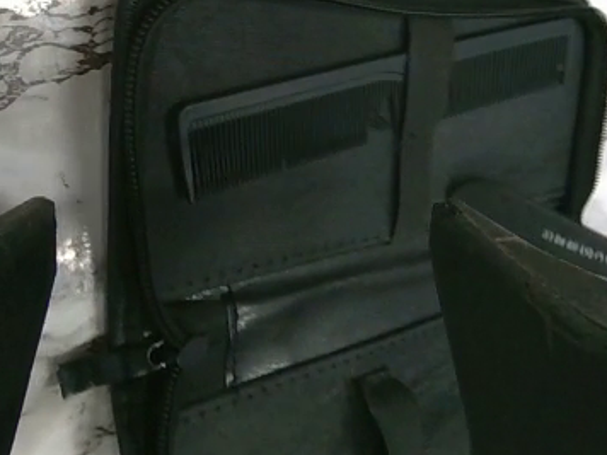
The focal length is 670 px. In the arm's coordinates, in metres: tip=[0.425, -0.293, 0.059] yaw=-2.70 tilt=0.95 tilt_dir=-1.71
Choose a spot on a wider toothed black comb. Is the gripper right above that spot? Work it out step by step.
Wider toothed black comb: pixel (285, 132)
Going straight down, the gripper lands at: (181, 193)
Offset right in the image ~ 0.033 m
Offset up in the image ~ 0.013 m
Image right, in the arm's axes = (cos(yaw), sin(yaw)) = (cos(-2.70), sin(-2.70)) = (-0.904, -0.427)
Image up, in the arm's axes = (-sin(yaw), cos(yaw)) = (0.427, -0.904)
Move = offset right * image right + offset up * image up = 0.033 * (-0.904, -0.427) + 0.013 * (0.427, -0.904) = (-0.024, -0.026) m
Goal = tip + move = (0.425, -0.293) + (-0.024, -0.026) = (0.401, -0.319) m
Distance to move = sqrt((-0.024)**2 + (-0.026)**2) = 0.035 m
Lined up (within 0.02 m)? 0.035 >= 0.02, so no
